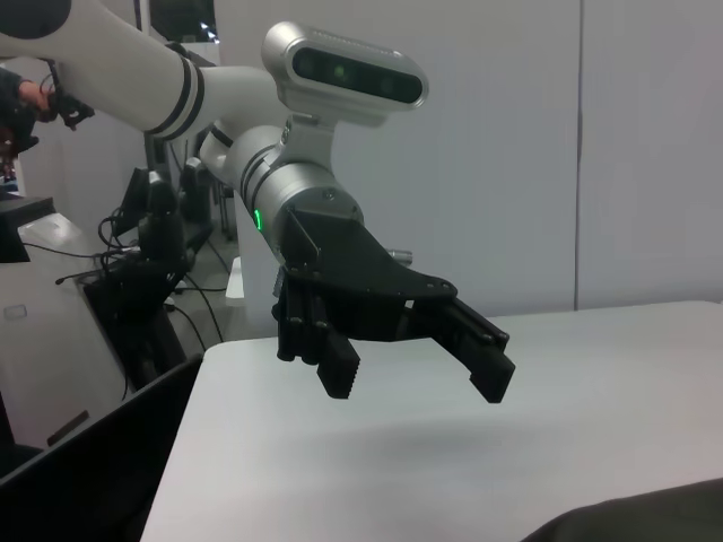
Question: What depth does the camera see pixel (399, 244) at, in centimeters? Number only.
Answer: 79.2

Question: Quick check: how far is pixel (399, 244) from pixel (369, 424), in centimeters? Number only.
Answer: 29.0

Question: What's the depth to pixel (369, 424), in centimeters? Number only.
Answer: 54.9

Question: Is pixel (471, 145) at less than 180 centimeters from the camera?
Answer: yes

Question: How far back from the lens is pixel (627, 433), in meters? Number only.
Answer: 0.504

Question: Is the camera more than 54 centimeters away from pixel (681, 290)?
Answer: yes

